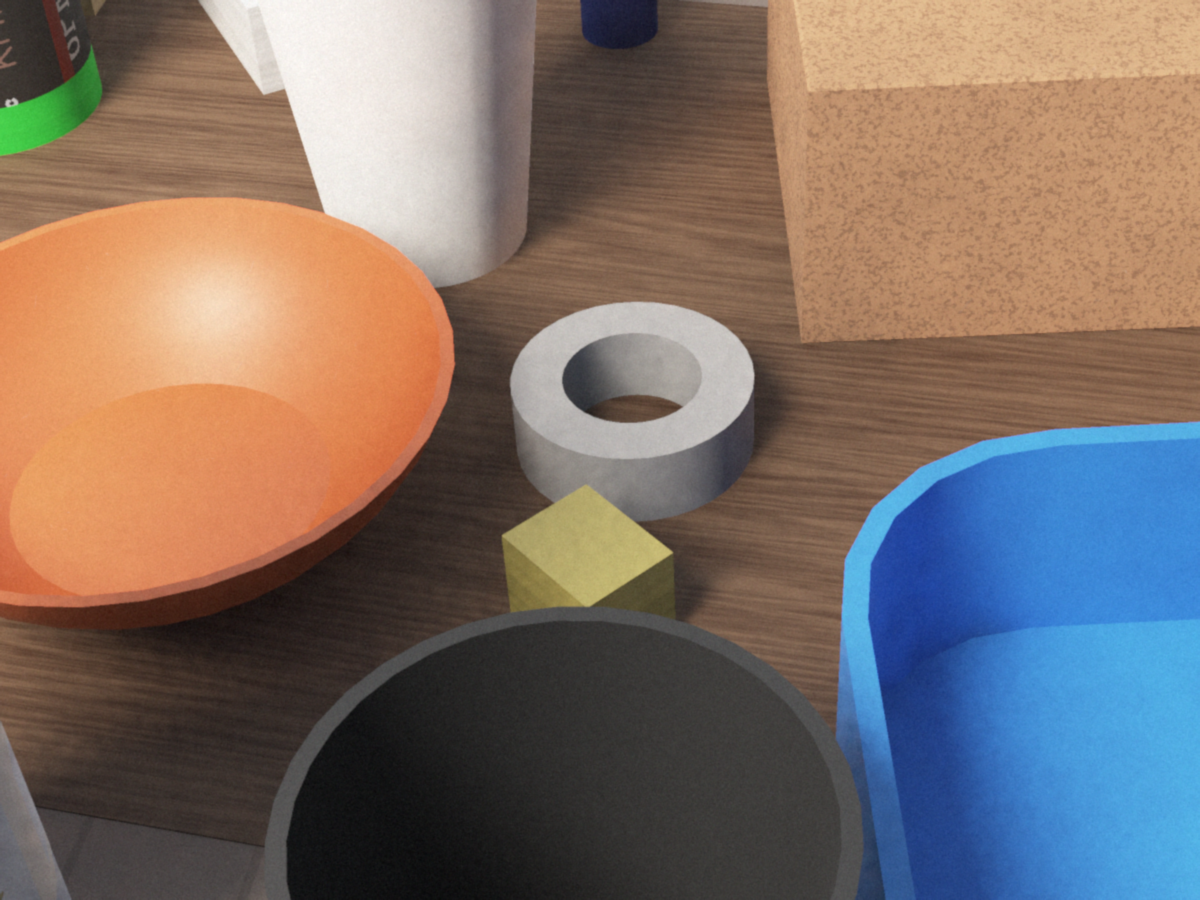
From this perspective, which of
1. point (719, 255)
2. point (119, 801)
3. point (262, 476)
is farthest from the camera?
point (719, 255)

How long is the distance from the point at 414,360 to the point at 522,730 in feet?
0.48

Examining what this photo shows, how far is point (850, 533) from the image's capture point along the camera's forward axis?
0.42 m

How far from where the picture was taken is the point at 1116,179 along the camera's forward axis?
0.44 m

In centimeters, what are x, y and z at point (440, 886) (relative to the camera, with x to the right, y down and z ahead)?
(-2.6, 7.2, 31.6)

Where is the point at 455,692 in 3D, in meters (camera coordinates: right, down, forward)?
(-0.023, 0.038, 0.301)

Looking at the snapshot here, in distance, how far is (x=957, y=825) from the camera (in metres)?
0.36

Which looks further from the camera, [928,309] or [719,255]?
[719,255]

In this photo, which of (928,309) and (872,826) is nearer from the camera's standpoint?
(872,826)

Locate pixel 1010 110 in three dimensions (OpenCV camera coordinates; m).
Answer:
(0.091, -0.076, 0.429)

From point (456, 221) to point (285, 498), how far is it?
0.09 metres

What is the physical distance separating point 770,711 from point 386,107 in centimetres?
21.9

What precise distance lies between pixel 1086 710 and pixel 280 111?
0.31m

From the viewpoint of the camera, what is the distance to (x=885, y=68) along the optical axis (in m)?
0.43

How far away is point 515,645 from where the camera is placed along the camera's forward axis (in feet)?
0.99

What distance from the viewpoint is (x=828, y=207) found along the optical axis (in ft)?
1.47

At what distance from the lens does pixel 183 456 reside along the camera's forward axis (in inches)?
17.67

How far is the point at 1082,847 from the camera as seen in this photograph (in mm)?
357

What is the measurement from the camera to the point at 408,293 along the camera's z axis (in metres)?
0.44

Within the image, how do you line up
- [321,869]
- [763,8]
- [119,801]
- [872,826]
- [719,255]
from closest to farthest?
[321,869] < [872,826] < [119,801] < [719,255] < [763,8]

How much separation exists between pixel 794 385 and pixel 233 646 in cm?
14.7

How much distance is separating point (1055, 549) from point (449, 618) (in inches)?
5.01
